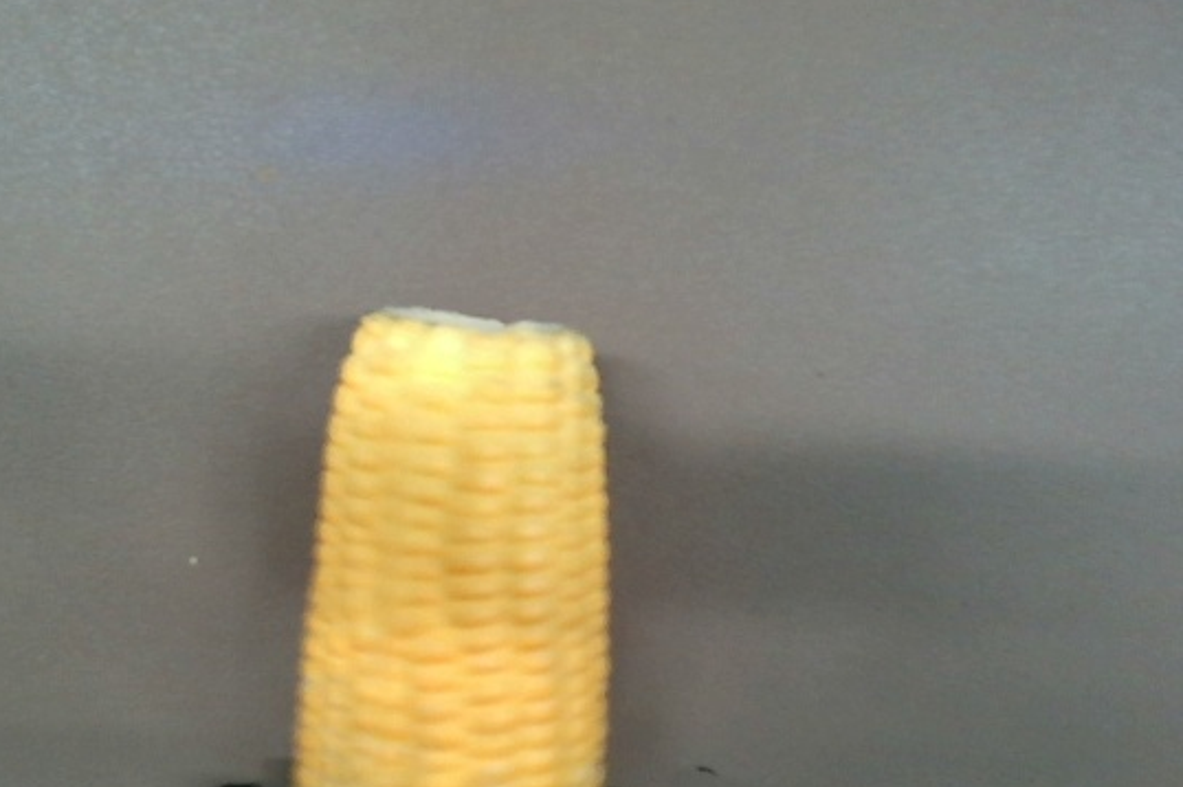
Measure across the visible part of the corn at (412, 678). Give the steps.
True span ≈ 4.7 cm
Edge pixels: (305, 675), (604, 686)
Span in pixels = √((604 - 305)² + (686 - 675)²) = 299 px
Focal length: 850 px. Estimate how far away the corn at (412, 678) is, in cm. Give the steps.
Depth = focal length · true span / span in pixels = 850 · 4.7 / 299 = 13.4 cm
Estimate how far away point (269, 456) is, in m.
0.151
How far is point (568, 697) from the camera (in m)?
0.131
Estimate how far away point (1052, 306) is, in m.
0.146
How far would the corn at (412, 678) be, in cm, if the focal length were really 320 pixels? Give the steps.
Depth = focal length · true span / span in pixels = 320 · 4.7 / 299 = 5.0 cm
